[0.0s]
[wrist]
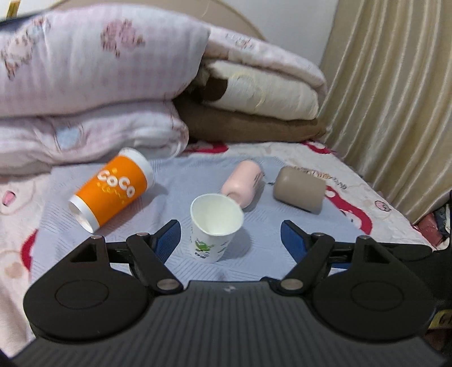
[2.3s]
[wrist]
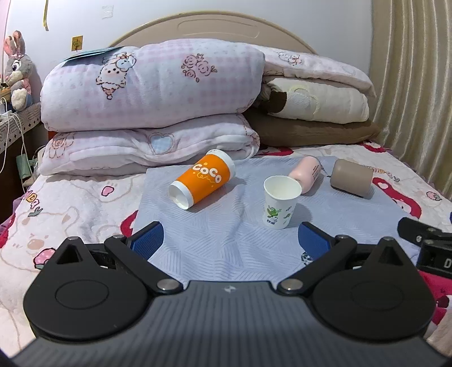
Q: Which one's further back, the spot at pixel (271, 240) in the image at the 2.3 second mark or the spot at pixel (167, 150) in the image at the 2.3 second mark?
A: The spot at pixel (167, 150) in the image at the 2.3 second mark
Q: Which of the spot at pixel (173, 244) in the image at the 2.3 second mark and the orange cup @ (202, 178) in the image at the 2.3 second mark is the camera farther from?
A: The orange cup @ (202, 178) in the image at the 2.3 second mark
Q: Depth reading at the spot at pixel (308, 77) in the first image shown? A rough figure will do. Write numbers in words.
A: Seventy-one centimetres
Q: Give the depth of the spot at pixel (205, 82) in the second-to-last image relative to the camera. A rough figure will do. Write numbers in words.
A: Fifty-five centimetres
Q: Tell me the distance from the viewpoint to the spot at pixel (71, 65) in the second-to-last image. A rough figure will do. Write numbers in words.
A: Twenty-five centimetres
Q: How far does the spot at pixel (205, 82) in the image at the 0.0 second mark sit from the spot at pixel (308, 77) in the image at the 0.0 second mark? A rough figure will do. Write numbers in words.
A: Forty-two centimetres
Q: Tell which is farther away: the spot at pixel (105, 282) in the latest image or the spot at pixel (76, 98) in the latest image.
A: The spot at pixel (76, 98) in the latest image
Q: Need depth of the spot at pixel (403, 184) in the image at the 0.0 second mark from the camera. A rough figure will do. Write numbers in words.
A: Seventy-four centimetres
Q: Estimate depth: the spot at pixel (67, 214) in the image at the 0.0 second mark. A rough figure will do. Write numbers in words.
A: Twenty-six centimetres
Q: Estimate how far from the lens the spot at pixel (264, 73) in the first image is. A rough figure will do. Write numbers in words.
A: Sixty-one centimetres
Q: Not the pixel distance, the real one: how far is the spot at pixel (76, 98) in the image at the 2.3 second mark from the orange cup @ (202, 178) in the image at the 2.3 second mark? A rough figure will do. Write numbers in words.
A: Thirty-seven centimetres
